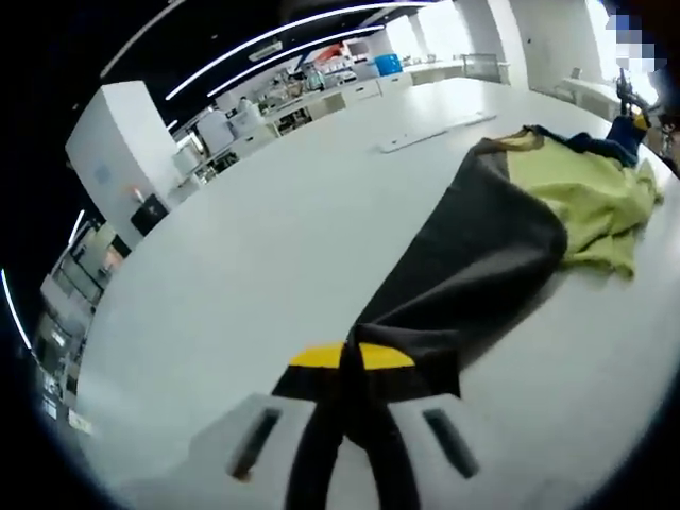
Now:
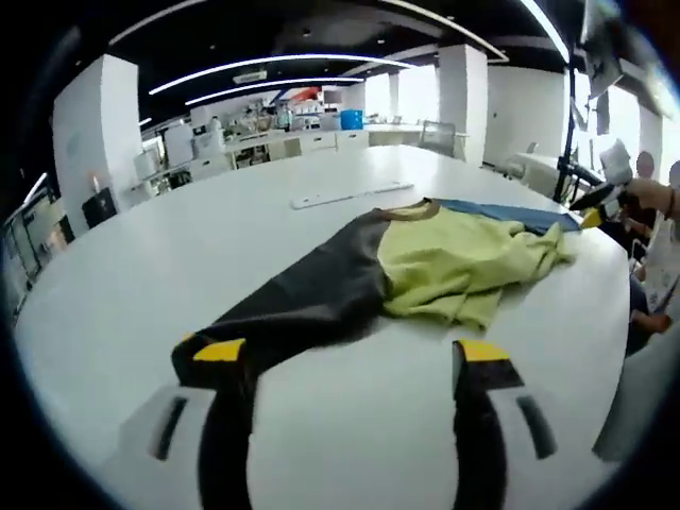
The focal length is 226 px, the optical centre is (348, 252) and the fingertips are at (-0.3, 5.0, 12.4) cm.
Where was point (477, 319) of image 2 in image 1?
[627, 264]
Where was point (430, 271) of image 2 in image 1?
[574, 210]
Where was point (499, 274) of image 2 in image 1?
[633, 213]
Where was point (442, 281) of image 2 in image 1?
[587, 221]
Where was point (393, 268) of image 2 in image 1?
[551, 205]
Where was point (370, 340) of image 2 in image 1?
[554, 299]
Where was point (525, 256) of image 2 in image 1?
[641, 193]
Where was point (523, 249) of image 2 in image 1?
[636, 185]
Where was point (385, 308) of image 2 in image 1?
[564, 254]
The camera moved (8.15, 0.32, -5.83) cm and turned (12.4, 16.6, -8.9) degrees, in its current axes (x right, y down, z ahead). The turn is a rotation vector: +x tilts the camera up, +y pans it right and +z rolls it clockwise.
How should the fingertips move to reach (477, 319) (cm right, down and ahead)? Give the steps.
Match in image 1: (627, 264)
Lens distortion: too large to triangulate
Depth ≈ 19.0 cm
Right of the camera ≈ 12.7 cm
Down from the camera ≈ 6.6 cm
From the fingertips = (right, down, depth) - fingertips = (12.7, 6.6, 19.0) - (-0.3, 5.0, 12.4) = (13.0, 1.6, 6.6) cm
Would the fingertips close on that exact spot? no
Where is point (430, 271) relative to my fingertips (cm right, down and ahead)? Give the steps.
Match in image 1: (574, 210)
Lens distortion: too large to triangulate
Depth ≈ 24.6 cm
Right of the camera ≈ 9.4 cm
Down from the camera ≈ 2.2 cm
From the fingertips = (right, down, depth) - fingertips = (9.4, 2.2, 24.6) - (-0.3, 5.0, 12.4) = (9.7, -2.8, 12.2) cm
Would the fingertips close on that exact spot? no
